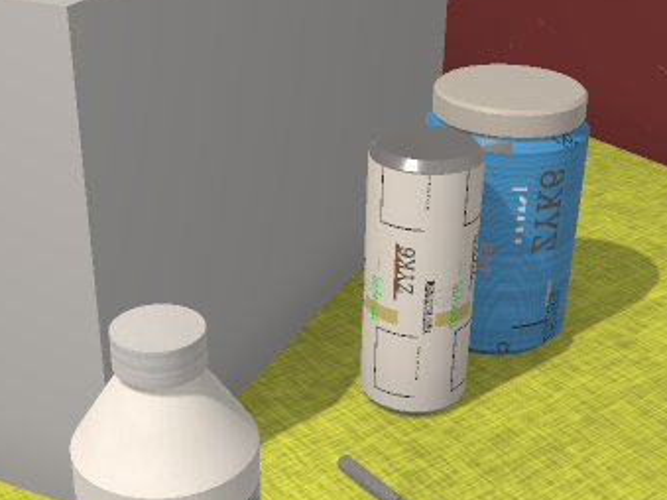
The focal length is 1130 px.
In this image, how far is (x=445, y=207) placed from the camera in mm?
500

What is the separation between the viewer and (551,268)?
58.5cm

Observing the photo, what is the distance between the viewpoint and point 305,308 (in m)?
0.626

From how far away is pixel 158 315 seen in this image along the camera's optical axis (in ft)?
1.165

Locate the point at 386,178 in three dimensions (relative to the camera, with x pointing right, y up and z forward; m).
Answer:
(0.023, 0.032, 0.501)

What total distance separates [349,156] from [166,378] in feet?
1.051

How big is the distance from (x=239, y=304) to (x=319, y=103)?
0.384 ft

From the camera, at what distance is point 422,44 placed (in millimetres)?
718

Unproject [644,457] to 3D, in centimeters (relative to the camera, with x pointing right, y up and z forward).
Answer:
(14.6, -9.7, 52.5)

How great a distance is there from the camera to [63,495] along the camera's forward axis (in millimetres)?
485

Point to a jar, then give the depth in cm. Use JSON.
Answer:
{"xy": [520, 195], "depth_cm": 55.8}

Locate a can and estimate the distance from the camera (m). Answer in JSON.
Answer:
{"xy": [420, 266], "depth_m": 0.512}

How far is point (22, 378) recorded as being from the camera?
0.465 m

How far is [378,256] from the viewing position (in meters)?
0.521
